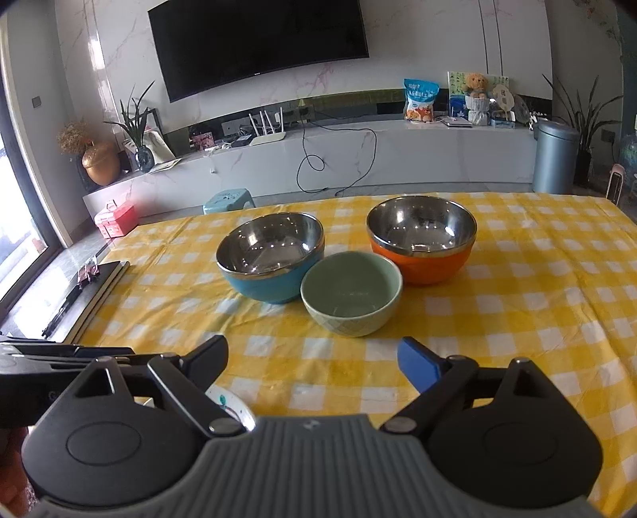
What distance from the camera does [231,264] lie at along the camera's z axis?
341 millimetres

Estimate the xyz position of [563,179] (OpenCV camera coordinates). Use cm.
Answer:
(123.8, -44.4, 104.6)

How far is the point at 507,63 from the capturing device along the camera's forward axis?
1115 mm

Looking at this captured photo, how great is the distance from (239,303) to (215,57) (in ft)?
5.224

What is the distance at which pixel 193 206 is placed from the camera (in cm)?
172.8

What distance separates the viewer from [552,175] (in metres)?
1.077

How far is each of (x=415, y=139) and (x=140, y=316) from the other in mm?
1400

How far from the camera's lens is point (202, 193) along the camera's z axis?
5.486 ft

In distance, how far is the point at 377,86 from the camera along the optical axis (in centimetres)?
139.2

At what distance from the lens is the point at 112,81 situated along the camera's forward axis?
55.54 inches

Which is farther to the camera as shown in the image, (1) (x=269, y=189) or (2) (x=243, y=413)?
(1) (x=269, y=189)

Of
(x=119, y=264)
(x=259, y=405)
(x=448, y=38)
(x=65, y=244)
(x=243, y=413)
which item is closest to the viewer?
(x=243, y=413)

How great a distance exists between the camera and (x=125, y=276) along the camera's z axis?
0.473 m

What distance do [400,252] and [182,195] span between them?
173.0 cm

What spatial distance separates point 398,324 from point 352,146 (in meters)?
1.294

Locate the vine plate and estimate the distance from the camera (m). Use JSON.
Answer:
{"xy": [229, 403], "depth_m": 0.233}

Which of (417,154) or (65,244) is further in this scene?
(65,244)

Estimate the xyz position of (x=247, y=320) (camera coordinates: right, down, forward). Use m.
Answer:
(-0.077, 0.060, 0.338)
